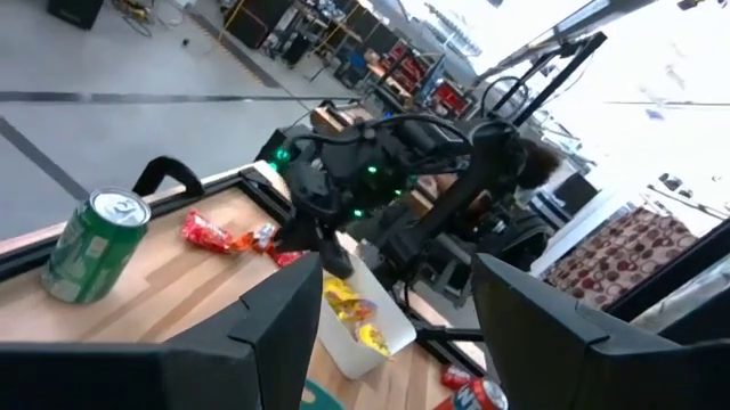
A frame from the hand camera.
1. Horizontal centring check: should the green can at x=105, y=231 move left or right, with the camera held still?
right
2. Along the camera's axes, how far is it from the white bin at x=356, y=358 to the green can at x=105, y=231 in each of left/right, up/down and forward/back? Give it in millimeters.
left: 232, up: 204, back: 210
